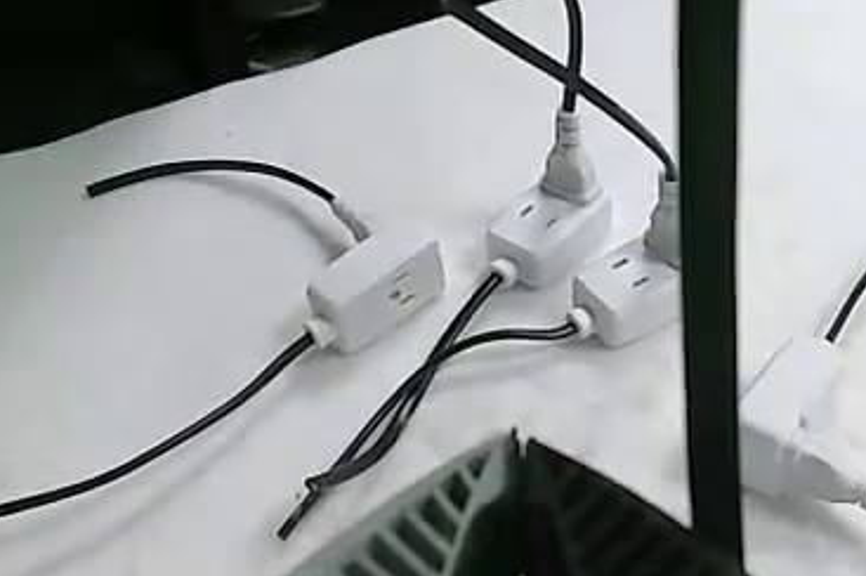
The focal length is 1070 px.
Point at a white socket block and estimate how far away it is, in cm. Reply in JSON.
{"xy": [383, 282], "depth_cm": 35.0}
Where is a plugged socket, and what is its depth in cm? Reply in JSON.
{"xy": [628, 291], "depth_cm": 34.9}
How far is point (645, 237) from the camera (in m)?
0.366
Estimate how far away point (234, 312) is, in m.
0.359
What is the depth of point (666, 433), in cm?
33.0
